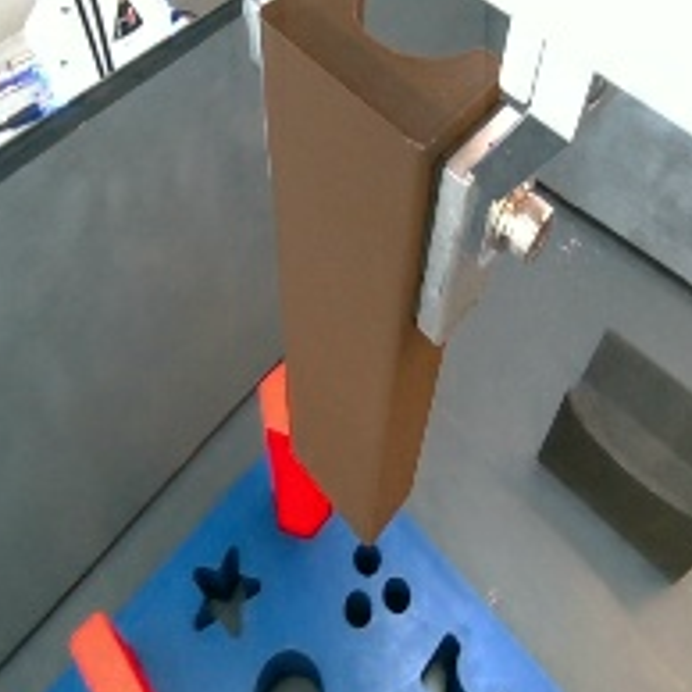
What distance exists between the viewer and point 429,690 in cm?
38.3

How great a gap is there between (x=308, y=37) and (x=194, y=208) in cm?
35.7

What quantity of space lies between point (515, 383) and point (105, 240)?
356 mm

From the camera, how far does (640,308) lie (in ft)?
1.801

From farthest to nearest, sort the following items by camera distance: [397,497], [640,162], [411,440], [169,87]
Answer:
[640,162] → [169,87] → [397,497] → [411,440]

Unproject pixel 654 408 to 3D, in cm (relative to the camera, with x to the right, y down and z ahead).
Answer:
(26.0, 3.9, 47.5)

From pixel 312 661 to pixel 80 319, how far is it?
0.246 m

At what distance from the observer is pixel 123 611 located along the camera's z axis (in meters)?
0.358

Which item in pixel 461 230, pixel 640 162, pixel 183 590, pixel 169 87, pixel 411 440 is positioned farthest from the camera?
pixel 640 162

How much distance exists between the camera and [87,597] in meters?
0.410

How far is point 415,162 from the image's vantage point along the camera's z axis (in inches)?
4.17

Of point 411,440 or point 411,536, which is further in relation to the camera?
point 411,536

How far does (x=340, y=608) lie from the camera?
36.2 cm

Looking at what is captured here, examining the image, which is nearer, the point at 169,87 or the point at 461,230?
the point at 461,230

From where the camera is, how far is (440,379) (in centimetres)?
50.5

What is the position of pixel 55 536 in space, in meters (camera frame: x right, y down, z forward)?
(-0.211, 0.104, 0.399)

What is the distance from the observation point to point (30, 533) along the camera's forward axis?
15.33 inches

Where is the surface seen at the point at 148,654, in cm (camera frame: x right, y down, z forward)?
(-12.4, 14.5, 34.7)

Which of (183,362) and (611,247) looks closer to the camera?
(183,362)

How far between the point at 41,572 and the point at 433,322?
1.237ft

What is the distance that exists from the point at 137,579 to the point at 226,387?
13.3 centimetres

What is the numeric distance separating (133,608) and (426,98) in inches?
13.21

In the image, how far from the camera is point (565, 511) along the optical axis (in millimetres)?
451
